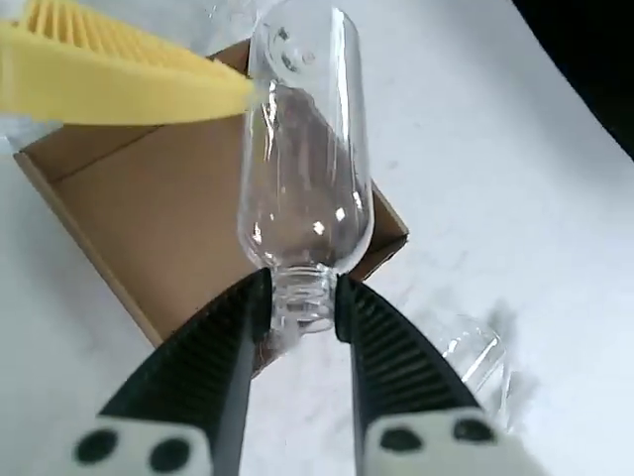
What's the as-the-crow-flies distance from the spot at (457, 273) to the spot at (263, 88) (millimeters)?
242 mm
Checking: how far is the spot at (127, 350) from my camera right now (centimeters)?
25.8 cm
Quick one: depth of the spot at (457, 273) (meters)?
0.344 m
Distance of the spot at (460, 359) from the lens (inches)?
12.7 in
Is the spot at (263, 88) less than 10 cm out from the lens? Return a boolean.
False
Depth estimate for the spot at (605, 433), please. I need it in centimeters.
34.6 cm
